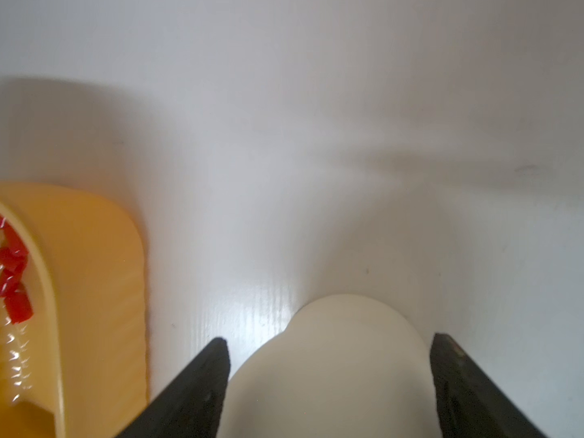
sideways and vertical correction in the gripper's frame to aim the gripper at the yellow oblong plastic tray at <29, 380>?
Left 26.0 cm and down 15.0 cm.

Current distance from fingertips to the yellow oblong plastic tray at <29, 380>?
About 31.1 cm.

